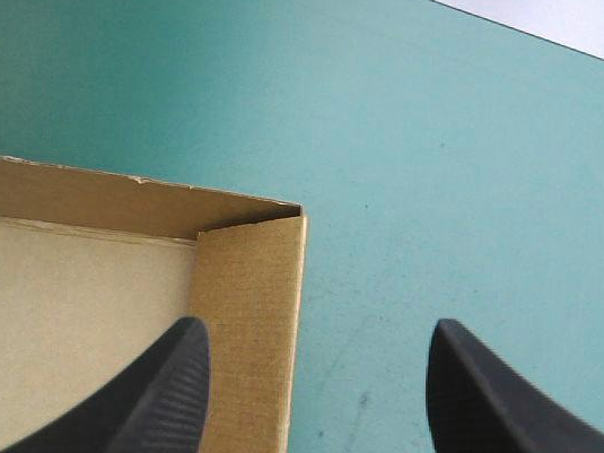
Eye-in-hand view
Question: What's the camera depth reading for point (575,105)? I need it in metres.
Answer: 0.484 m

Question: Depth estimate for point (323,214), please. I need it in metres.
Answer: 0.434 m

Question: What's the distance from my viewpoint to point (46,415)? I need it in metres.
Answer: 0.374 m

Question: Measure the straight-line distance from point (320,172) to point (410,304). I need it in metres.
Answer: 0.124 m

